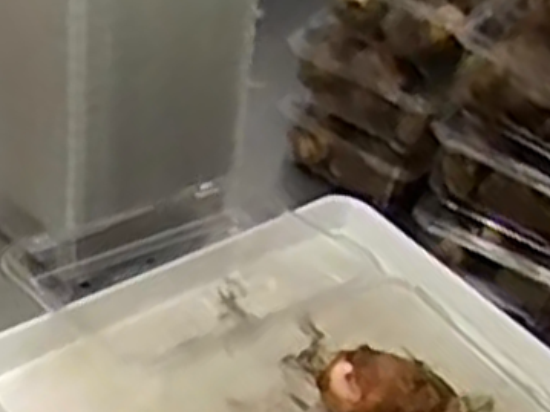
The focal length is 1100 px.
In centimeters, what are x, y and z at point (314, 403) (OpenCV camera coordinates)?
(2.0, 10.3, 58.8)

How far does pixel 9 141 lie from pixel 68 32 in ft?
0.39

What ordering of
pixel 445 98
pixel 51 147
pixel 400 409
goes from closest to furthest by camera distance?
pixel 400 409
pixel 51 147
pixel 445 98

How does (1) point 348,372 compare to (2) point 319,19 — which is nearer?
(1) point 348,372

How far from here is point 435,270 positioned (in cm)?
68.9

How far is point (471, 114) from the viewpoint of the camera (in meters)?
0.80

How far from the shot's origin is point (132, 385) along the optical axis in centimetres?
56.8

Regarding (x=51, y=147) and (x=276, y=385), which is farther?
(x=51, y=147)

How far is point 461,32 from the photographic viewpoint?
30.35 inches

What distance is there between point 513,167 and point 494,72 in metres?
0.07

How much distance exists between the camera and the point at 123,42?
0.69 m

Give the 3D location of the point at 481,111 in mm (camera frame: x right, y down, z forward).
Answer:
(141, -66, 791)

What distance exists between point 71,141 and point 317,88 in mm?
265

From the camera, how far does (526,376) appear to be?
2.145 ft

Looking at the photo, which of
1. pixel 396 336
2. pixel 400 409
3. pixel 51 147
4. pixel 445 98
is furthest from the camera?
pixel 445 98

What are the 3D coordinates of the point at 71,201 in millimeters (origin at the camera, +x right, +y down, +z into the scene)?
(-135, -3, 721)

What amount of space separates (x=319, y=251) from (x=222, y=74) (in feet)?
0.67

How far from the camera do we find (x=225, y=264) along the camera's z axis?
25.22 inches

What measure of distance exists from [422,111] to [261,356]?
28.9 cm

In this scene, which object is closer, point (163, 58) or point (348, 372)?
point (348, 372)

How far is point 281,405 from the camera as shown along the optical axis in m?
0.59

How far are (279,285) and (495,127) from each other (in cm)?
24.0

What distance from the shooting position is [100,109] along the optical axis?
2.298ft
